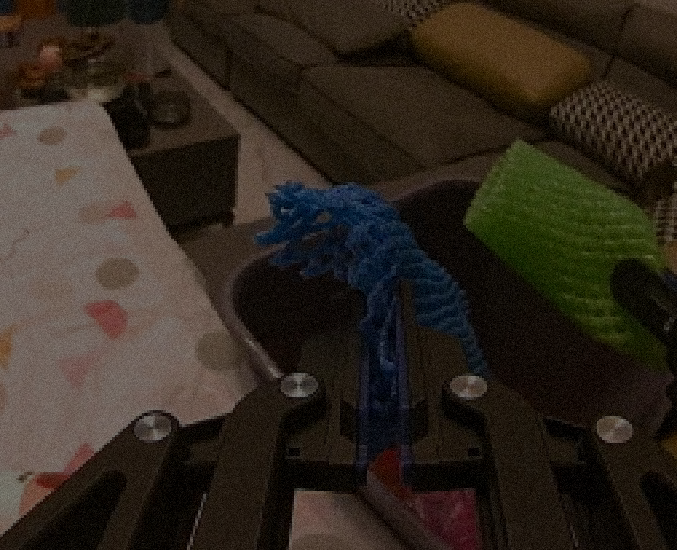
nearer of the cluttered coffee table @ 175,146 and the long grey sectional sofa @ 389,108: cluttered coffee table
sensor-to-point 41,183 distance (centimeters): 34.7
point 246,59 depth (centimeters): 163.3
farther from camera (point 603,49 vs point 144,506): point 603,49
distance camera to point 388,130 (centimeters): 119.2
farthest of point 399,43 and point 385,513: point 399,43
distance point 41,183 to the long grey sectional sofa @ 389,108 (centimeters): 104.3
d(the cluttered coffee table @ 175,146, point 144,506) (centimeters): 90.9
